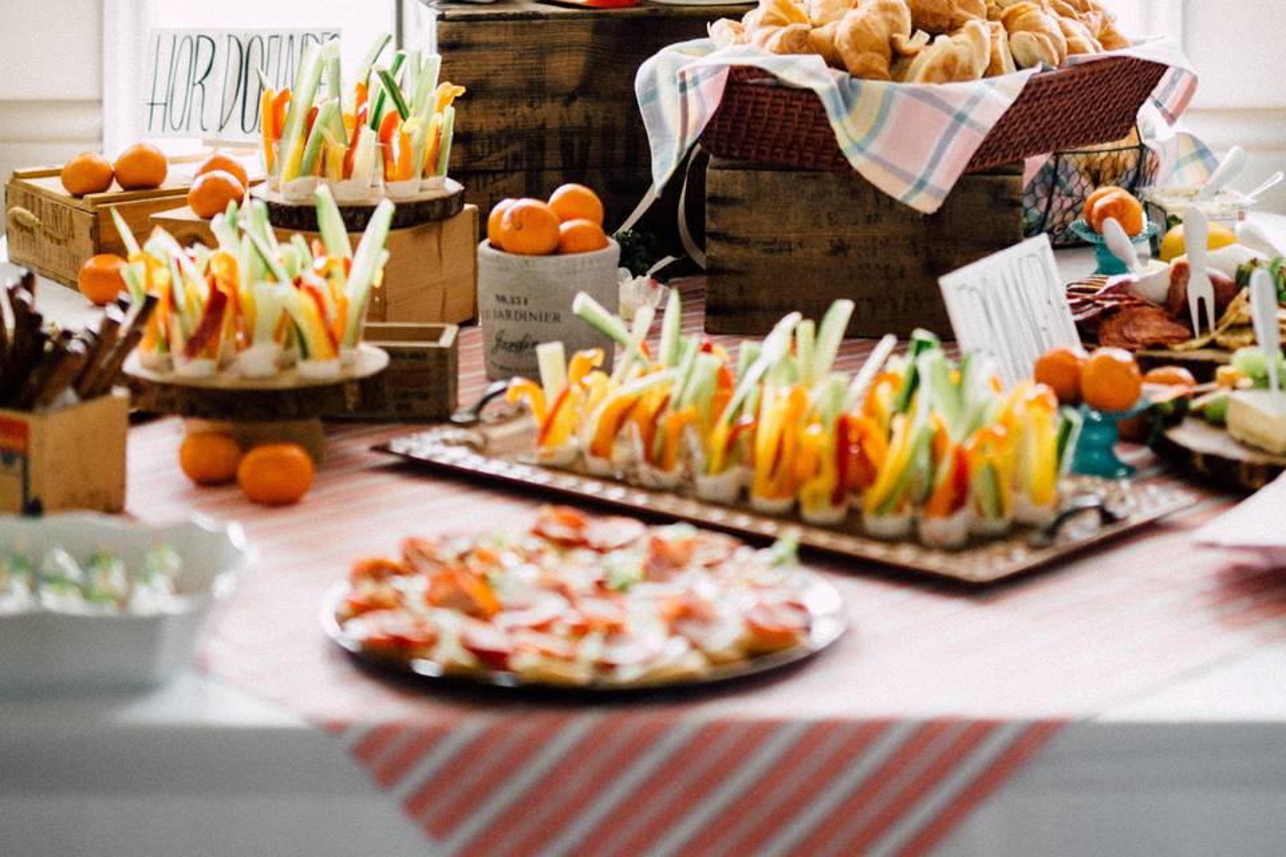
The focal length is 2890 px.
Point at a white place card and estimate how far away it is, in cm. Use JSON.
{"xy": [1010, 307], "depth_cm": 281.6}
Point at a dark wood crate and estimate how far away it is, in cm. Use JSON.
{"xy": [843, 247], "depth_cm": 317.7}
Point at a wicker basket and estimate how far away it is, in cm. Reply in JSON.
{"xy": [1010, 141], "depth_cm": 313.1}
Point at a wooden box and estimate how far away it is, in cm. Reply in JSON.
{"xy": [409, 269], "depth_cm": 309.7}
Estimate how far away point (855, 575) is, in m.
2.422
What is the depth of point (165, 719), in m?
2.185
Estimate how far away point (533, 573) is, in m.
2.300
